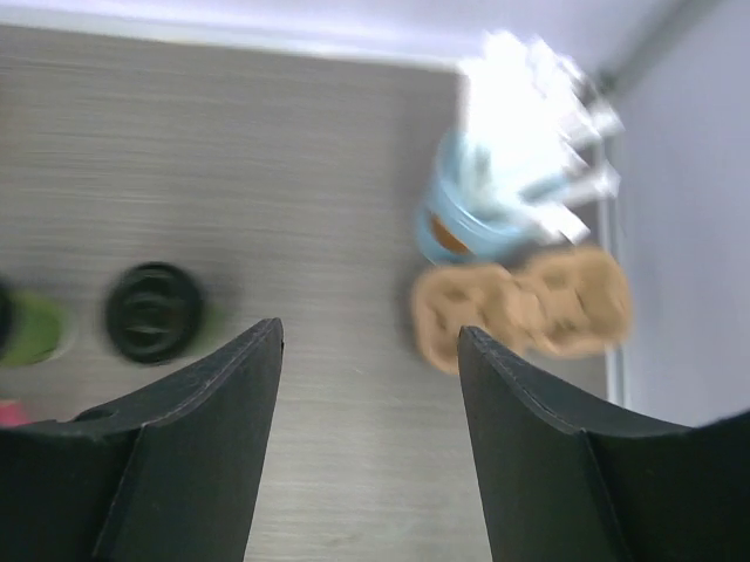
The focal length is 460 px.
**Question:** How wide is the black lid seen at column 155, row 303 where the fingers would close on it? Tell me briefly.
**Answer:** The black lid seen at column 155, row 303 measures 0.075 m across.

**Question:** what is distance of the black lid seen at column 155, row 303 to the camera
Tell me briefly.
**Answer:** Measured from the camera, the black lid seen at column 155, row 303 is 0.375 m away.

